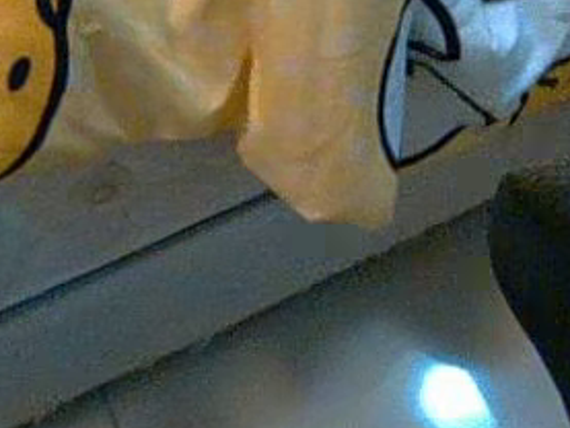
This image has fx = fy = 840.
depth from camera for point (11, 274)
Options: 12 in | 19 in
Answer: 19 in
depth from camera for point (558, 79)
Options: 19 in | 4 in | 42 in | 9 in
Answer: 19 in
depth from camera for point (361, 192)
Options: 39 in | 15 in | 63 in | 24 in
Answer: 15 in
